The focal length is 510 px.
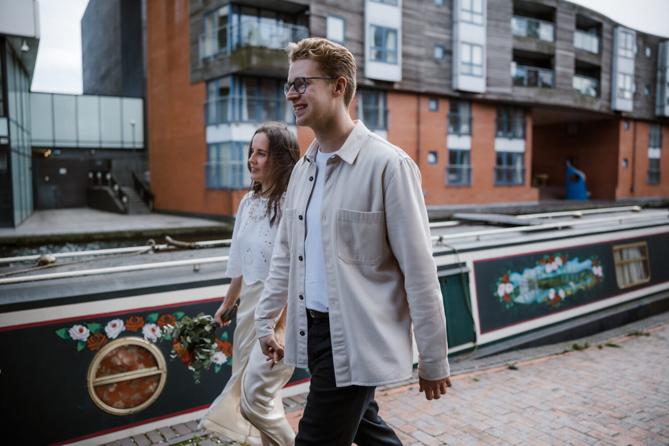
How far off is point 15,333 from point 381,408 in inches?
88.9

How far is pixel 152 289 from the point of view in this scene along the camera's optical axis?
311cm

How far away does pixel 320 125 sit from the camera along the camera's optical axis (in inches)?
69.3

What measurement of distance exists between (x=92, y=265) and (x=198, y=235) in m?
13.6

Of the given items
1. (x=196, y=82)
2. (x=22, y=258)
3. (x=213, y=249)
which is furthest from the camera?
(x=196, y=82)

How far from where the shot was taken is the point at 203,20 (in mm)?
19953

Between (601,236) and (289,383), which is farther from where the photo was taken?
(601,236)

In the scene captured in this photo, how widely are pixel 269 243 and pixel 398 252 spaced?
0.98 metres

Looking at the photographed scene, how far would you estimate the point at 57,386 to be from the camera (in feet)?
9.16

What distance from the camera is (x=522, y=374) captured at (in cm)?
427

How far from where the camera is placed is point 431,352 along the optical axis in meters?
1.59

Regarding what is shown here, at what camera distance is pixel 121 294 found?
2992 millimetres

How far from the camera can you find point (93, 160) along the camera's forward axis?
103ft

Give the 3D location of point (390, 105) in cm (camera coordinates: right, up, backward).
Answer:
(232, 494, -2150)

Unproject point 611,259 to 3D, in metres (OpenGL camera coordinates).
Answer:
(3.40, -0.45, -6.30)

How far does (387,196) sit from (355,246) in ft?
0.63

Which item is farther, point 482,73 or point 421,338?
point 482,73

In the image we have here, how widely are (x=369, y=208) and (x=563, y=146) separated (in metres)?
35.3

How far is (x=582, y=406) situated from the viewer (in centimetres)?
357

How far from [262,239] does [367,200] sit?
0.96 m

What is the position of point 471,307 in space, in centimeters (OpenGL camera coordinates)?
(126, -78, -472)

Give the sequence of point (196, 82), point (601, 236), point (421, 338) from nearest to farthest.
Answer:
point (421, 338) → point (601, 236) → point (196, 82)

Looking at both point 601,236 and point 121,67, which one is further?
point 121,67
